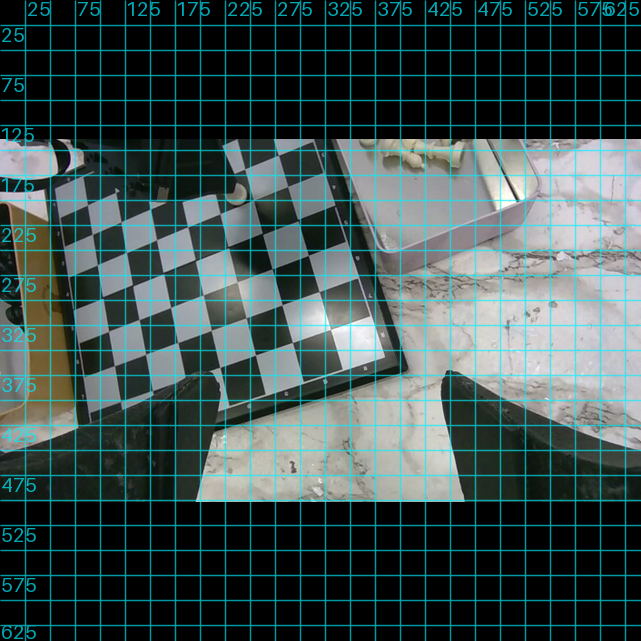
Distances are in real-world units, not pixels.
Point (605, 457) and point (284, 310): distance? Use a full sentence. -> The real-world distance between point (605, 457) and point (284, 310) is approximately 0.263 m.
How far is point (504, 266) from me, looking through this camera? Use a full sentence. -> The distance between the lens and point (504, 266) is 0.293 m.
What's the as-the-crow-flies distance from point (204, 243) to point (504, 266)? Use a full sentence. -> As the crow flies, point (204, 243) to point (504, 266) is 0.245 m.
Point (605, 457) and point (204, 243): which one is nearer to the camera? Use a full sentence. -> Of point (605, 457) and point (204, 243), the lower depth value goes to point (605, 457).
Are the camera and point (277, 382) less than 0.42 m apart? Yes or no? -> Yes.
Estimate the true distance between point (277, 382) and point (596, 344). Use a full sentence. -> The distance separating point (277, 382) and point (596, 344) is roughly 0.234 m.
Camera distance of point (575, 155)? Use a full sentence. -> The distance from the camera to point (575, 155) is 0.295 m.
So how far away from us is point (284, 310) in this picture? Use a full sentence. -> Along the camera's viewing axis, point (284, 310) is 0.314 m out.
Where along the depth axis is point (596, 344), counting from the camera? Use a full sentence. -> From the look of it, point (596, 344) is 0.267 m from the camera.
